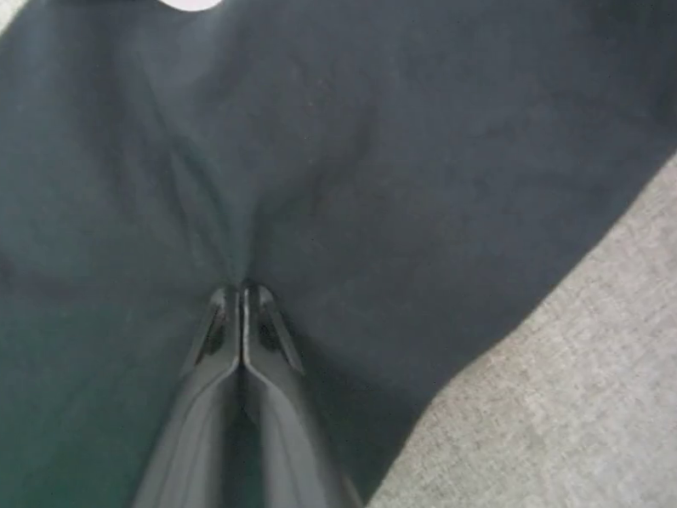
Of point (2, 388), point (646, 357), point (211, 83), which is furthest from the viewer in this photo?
point (646, 357)

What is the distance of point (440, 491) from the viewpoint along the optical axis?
4.19 inches

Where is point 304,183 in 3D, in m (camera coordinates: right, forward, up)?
(-0.009, 0.107, 0.018)

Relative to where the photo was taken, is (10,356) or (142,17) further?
(142,17)

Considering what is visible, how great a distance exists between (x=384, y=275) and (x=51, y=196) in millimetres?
84

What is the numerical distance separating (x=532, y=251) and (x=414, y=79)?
0.183ft

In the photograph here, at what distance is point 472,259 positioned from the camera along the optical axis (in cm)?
11.5

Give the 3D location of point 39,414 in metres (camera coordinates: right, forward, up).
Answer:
(-0.065, 0.083, -0.036)

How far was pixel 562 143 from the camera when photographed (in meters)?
0.129

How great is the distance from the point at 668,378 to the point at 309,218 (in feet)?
0.361

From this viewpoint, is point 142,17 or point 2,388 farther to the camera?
point 142,17

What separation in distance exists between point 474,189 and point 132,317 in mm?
92

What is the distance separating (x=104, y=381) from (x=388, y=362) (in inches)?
2.58

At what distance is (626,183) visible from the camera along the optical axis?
0.135 metres

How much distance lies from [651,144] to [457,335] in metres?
0.087

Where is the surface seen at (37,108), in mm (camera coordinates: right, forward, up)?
(-75, 92, 37)

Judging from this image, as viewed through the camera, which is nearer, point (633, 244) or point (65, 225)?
point (65, 225)

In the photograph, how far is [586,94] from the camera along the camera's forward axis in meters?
0.134

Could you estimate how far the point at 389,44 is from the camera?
120 mm

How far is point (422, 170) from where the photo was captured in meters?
0.116

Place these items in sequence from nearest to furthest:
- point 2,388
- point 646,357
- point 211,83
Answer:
point 2,388, point 211,83, point 646,357

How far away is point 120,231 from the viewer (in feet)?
0.308

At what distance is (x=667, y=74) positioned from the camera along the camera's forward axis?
0.145 meters
